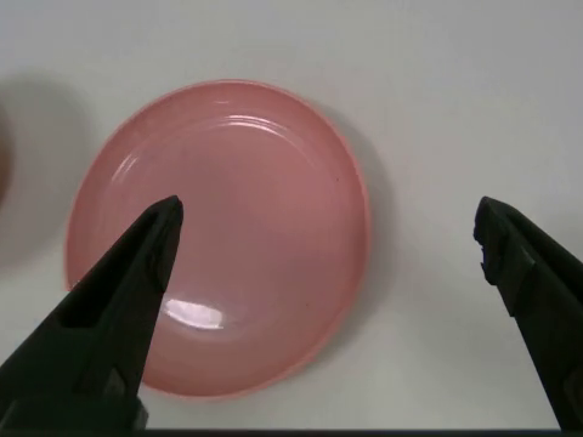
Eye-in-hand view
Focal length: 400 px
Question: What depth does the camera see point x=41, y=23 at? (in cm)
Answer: 31.4 cm

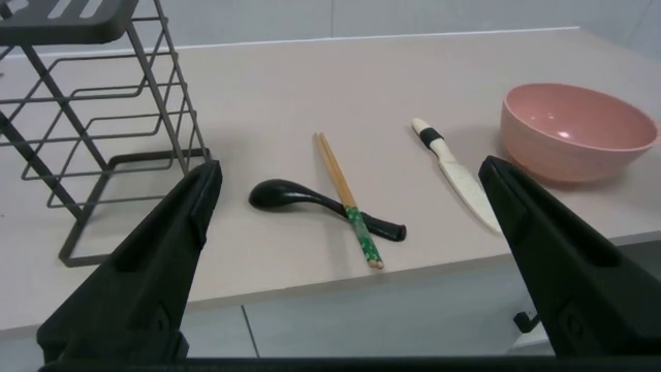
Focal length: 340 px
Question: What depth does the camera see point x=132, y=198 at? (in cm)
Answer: 36.2 cm

